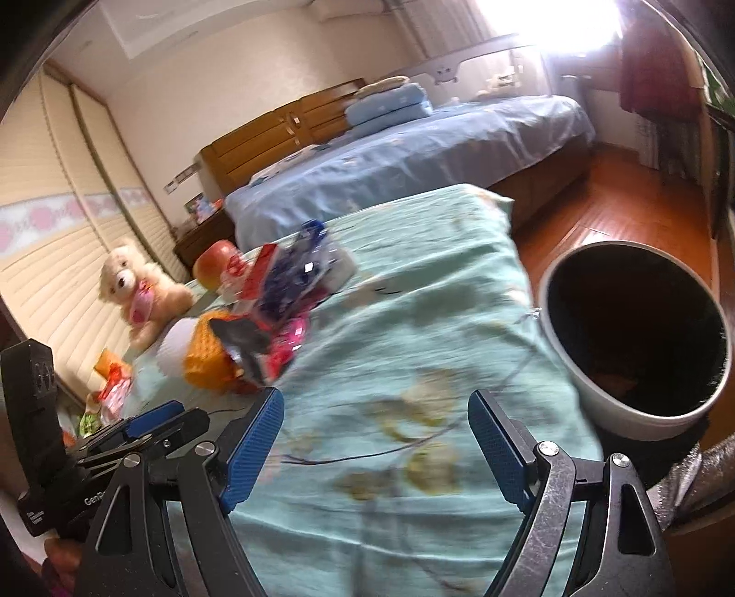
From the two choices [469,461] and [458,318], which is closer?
[469,461]

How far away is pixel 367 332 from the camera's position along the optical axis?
0.730 feet

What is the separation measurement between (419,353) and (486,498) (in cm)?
10.9

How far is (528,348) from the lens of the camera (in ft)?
0.507

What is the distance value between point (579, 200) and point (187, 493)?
1.618 metres

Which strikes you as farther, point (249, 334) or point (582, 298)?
point (582, 298)

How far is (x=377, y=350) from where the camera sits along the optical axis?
21.0 centimetres

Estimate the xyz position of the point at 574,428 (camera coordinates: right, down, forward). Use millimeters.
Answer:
(109, 61, 115)

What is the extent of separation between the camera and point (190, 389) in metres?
0.272

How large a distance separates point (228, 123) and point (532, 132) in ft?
7.890

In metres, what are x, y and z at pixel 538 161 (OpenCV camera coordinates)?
(0.649, -0.606, 0.855)

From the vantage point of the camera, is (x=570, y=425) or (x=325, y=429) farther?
(x=325, y=429)

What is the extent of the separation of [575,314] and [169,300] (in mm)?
655

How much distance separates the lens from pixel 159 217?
1.860 metres

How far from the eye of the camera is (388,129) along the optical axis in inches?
55.75

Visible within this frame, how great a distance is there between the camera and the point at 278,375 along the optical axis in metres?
0.226

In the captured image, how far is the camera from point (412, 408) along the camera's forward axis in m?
0.162

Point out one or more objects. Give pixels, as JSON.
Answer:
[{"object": "round bin", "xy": [636, 335]}]
